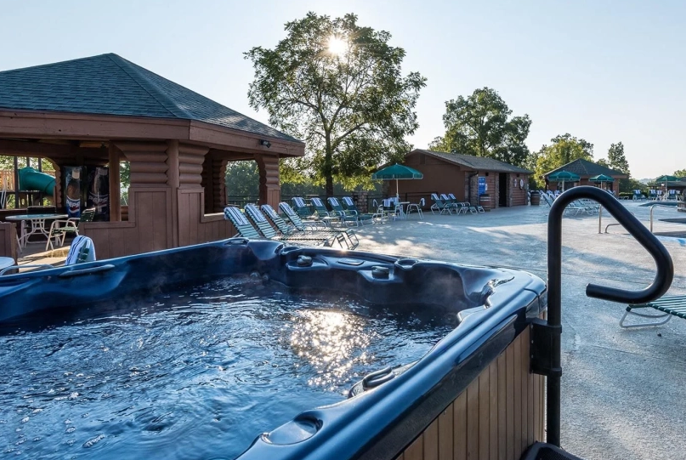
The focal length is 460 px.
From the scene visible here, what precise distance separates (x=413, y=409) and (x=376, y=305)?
2606 millimetres

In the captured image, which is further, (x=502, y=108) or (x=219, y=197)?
(x=502, y=108)

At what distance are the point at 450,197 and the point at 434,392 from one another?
19.0m

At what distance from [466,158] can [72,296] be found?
20.8m

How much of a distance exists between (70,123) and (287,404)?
605 cm

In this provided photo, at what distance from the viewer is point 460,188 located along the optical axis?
67.2ft

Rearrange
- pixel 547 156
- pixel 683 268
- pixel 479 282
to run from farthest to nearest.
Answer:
pixel 547 156 > pixel 683 268 > pixel 479 282

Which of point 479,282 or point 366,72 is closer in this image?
point 479,282

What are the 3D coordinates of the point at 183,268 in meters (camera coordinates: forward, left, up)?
(4.52, 1.48, -0.35)

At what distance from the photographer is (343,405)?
3.55ft

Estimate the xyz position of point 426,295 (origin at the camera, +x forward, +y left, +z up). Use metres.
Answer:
(3.48, -0.65, -0.50)

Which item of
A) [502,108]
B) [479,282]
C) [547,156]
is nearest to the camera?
[479,282]

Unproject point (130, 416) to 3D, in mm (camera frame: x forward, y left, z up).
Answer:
(2130, 910, -805)

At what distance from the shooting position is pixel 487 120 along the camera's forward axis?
3677cm

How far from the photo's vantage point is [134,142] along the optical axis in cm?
715

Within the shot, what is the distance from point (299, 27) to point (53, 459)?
19286 mm

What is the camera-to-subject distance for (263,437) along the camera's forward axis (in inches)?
38.9

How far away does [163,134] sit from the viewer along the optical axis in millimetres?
6816

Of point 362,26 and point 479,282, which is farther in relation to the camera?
point 362,26

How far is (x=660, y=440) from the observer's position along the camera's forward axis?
1919 mm

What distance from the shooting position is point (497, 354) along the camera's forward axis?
152 centimetres

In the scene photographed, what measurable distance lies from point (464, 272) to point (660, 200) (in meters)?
31.1

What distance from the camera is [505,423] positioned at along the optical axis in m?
1.55
